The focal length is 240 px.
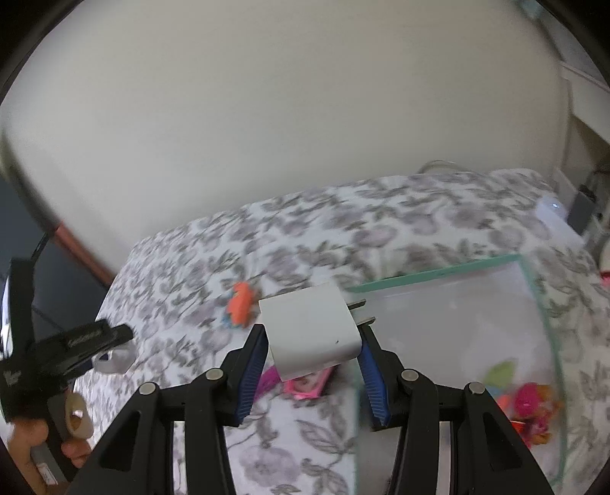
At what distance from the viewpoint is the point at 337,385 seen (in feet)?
0.785

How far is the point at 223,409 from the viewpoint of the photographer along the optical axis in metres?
0.061

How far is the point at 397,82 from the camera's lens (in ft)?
0.961

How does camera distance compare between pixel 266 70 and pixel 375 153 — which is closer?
pixel 266 70

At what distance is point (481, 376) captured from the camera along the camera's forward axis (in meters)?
0.179

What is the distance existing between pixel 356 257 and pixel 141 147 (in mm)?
644

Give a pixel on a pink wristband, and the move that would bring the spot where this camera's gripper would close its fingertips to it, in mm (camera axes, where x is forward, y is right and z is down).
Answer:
[307, 383], offset (123, -3, 98)

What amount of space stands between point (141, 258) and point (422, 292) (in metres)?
0.792

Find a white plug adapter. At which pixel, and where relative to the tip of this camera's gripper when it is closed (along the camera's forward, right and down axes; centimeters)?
[311,329], offset (-2.4, 0.0, -0.9)

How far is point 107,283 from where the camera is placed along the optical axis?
48.13 inches

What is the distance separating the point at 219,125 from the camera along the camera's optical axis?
1.367 feet

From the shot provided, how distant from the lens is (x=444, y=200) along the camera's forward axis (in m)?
0.339

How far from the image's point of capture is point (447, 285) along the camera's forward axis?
25.5 centimetres

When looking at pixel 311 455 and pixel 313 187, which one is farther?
pixel 313 187

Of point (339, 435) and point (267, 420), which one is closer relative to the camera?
point (339, 435)

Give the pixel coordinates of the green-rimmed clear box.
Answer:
(457, 320)

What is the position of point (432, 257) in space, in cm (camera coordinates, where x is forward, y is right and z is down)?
(28.9, 16.8, -1.5)

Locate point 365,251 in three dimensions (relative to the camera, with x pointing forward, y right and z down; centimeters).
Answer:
(33.2, 8.1, -2.4)

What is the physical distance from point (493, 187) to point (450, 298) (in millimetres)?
264

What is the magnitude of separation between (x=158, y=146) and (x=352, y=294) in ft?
1.985
